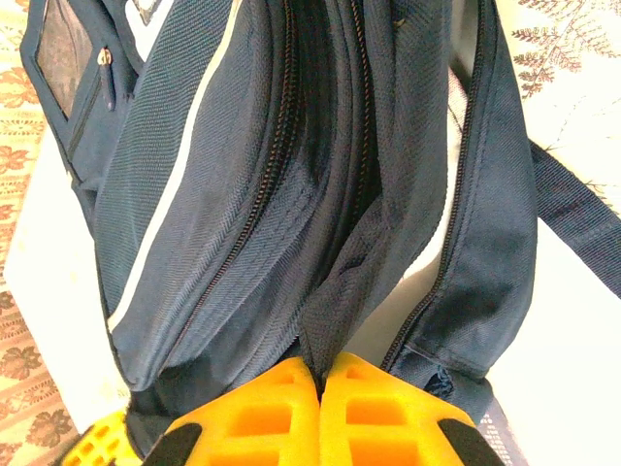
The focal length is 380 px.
**what depth is the dark strap at (577, 209) at
(A) 37.1 cm
(B) 74.9 cm
(C) 18.4 cm**
(C) 18.4 cm

**i need the depth for the surface at (272, 413)
(A) 36.1 cm
(B) 12.3 cm
(C) 21.1 cm
(D) 7.2 cm**
(D) 7.2 cm

**What's the depth to the surface at (570, 117)?
(A) 18.1 cm
(B) 12.3 cm**
(A) 18.1 cm

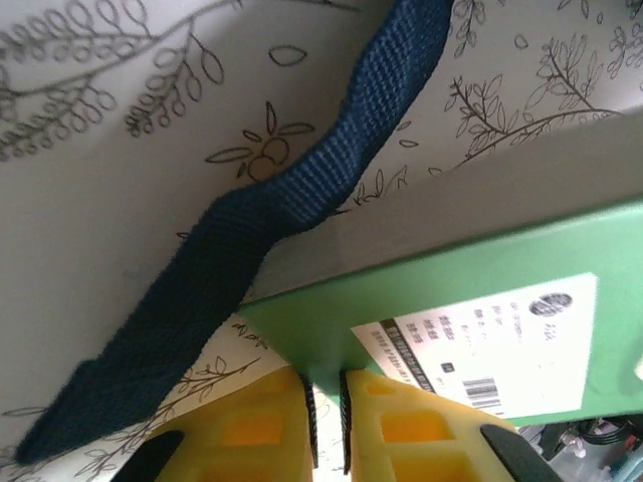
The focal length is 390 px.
**what depth is the dark blue strap at (291, 201) at
(A) 3.3 cm
(B) 7.1 cm**
(B) 7.1 cm

**i need the depth for the surface at (326, 455)
(A) 12.4 cm
(B) 8.4 cm
(C) 5.7 cm**
(A) 12.4 cm

**What's the depth to the surface at (123, 425)?
(A) 7.5 cm
(B) 5.0 cm**
(A) 7.5 cm

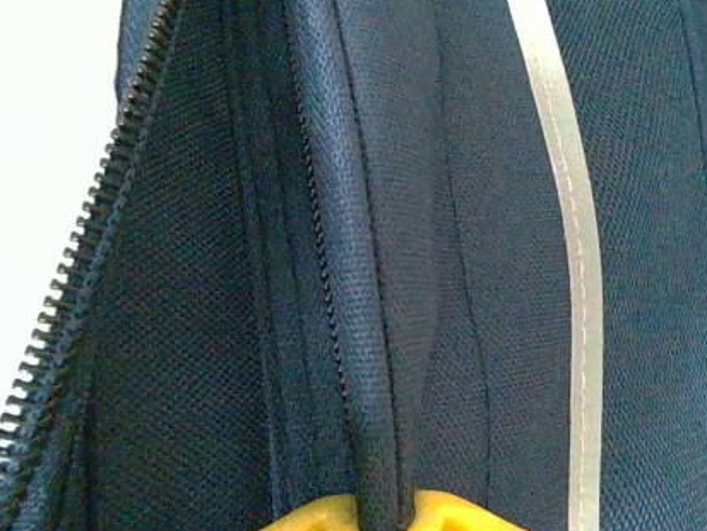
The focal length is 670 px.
**what depth is the surface at (538, 326) at
(A) 8.6 cm
(B) 14.0 cm**
(B) 14.0 cm

**i need the depth for the surface at (142, 343)
(A) 6.9 cm
(B) 15.2 cm
(C) 10.2 cm**
(C) 10.2 cm

**What's the depth to the surface at (233, 396)?
(A) 10.6 cm
(B) 4.9 cm
(C) 2.3 cm**
(A) 10.6 cm

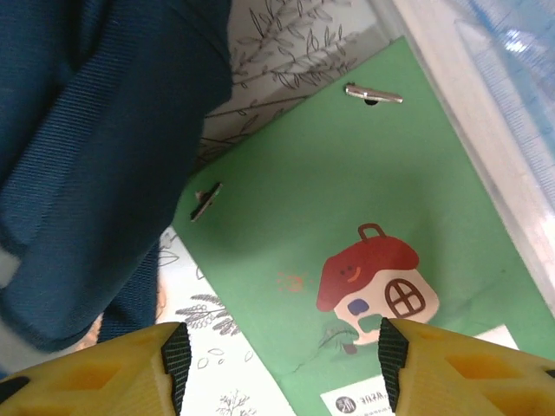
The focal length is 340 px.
**what depth is the green booklet at (347, 199) at
(A) 6.9 cm
(B) 15.4 cm
(C) 23.0 cm
(D) 10.4 cm**
(D) 10.4 cm

**i need the depth for the surface at (190, 300)
(A) 13.7 cm
(B) 35.5 cm
(C) 22.0 cm
(D) 57.1 cm**
(A) 13.7 cm

**What's the depth to the surface at (264, 360)?
(A) 5.6 cm
(B) 11.9 cm
(C) 25.2 cm**
(B) 11.9 cm

